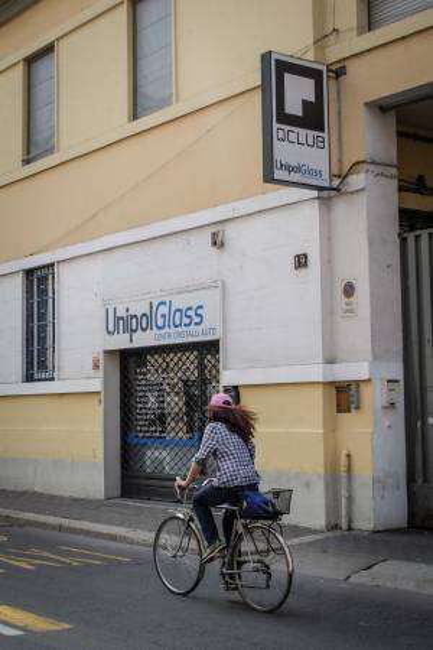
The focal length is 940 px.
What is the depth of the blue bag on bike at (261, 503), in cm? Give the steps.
Opposite edges: (242, 510), (279, 510)
Physical span ≈ 30.5 cm
Span in the image = 279 - 242 = 37 px
Distance from the camera = focal length · physical span / span in the image = 940 · 30.5 / 37 = 774.9 cm
